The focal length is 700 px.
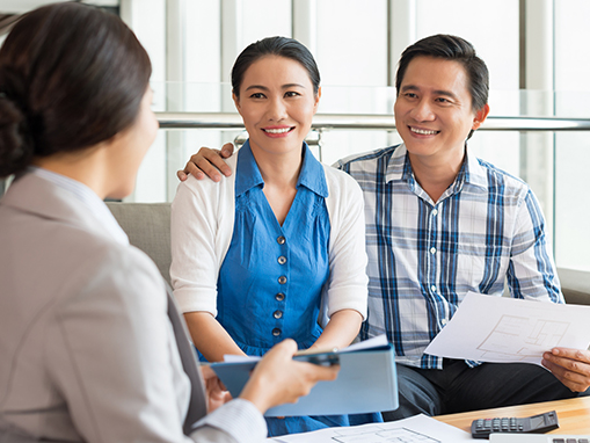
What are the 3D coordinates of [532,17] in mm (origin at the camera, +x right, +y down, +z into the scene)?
(1243, -1065, 3600)

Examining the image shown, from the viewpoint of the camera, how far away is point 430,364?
1.75m

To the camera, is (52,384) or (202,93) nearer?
(52,384)

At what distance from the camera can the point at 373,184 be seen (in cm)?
188

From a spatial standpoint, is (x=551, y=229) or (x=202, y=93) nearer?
(x=202, y=93)

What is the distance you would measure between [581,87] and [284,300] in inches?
102

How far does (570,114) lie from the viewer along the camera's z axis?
306 centimetres

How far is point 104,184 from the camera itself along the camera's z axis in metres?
0.85

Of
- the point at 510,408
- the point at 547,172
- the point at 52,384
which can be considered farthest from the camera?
the point at 547,172

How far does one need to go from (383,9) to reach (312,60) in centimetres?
329

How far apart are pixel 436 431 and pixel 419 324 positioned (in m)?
0.61

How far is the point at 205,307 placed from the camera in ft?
4.81

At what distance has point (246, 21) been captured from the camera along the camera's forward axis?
20.1ft

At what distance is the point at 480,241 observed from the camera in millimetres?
1827

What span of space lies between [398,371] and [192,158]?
0.72 metres

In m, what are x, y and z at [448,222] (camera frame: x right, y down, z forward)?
(0.41, 0.00, 1.83)

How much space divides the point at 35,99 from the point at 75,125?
0.16 ft

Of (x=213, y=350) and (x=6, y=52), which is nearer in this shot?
(x=6, y=52)

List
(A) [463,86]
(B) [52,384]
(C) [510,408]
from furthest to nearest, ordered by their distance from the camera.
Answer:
(A) [463,86]
(C) [510,408]
(B) [52,384]

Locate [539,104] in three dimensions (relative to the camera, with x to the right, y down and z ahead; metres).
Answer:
(1.08, -0.51, 3.03)

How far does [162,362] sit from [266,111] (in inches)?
37.4

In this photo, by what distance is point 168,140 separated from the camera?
271 centimetres

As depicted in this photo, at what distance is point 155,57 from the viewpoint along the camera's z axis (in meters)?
6.80
